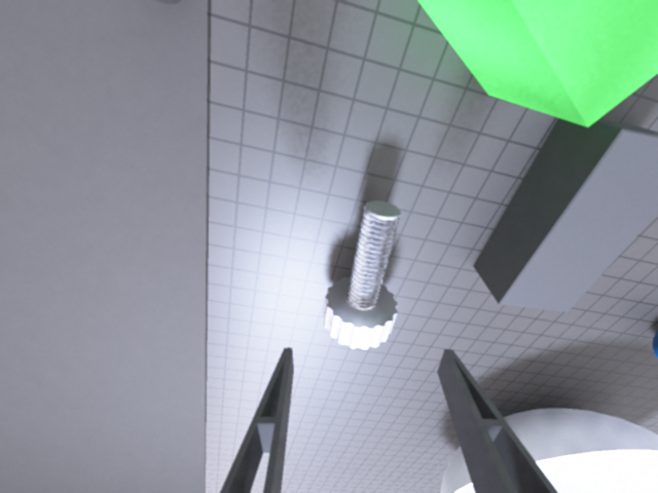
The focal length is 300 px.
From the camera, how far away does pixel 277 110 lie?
12.0cm

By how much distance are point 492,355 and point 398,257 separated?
12.4cm

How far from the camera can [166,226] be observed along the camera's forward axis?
33.45 inches

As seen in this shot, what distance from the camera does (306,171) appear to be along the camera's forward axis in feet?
0.442

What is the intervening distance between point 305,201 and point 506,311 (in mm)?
149

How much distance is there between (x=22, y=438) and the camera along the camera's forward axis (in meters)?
1.568

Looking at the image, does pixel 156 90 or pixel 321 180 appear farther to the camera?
pixel 156 90

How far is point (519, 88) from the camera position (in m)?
0.090

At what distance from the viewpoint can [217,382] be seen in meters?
0.231

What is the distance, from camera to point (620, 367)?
231 millimetres

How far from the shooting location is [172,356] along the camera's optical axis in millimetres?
1198

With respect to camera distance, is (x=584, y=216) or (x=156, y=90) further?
(x=156, y=90)

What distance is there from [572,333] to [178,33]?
78.3 centimetres

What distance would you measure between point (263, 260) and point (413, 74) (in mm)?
112

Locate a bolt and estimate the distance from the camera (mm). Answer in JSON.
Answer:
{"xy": [360, 303], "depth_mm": 147}

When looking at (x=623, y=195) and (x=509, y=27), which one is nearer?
(x=509, y=27)

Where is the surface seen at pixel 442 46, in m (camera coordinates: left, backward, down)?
(-0.042, -0.109, -0.073)

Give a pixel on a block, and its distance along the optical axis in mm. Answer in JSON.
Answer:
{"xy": [572, 214], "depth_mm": 115}

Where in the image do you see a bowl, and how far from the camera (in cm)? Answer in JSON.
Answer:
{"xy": [578, 440], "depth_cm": 20.2}

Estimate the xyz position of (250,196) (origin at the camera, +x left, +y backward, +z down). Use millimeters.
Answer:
(38, -141, -24)
